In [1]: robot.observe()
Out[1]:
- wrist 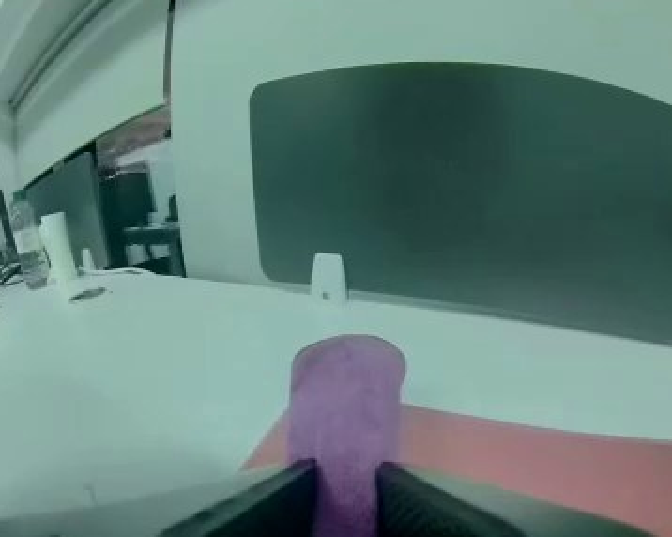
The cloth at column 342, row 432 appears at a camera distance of 10.0 cm.
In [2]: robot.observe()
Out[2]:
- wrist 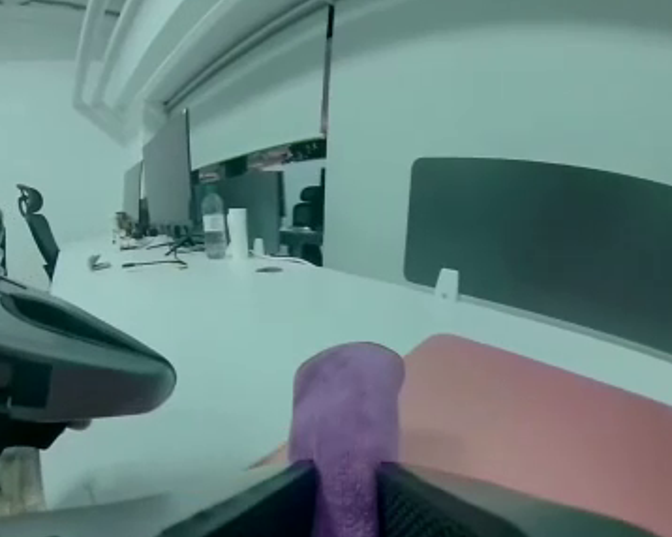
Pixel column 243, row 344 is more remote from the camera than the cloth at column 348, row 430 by 21.1 cm.
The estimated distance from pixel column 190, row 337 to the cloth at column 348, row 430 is 29.4 cm.
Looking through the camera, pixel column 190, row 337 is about 32.8 cm away.
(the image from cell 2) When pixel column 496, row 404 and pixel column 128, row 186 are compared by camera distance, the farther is pixel column 128, row 186.
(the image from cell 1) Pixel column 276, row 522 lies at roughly 6.6 cm from the camera.
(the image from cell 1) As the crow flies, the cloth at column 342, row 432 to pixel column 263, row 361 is 13.2 cm.
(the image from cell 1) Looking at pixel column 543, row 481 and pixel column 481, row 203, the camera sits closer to pixel column 543, row 481.
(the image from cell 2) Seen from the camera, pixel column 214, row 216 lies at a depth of 80.5 cm.
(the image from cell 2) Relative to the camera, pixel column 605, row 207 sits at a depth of 31.0 cm.
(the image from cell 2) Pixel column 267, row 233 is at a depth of 82.0 cm.
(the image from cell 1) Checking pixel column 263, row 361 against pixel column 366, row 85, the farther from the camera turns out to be pixel column 366, row 85.
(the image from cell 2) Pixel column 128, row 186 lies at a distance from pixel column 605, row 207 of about 219.6 cm.
